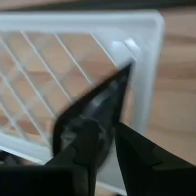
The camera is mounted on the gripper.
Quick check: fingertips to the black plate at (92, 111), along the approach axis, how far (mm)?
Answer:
13
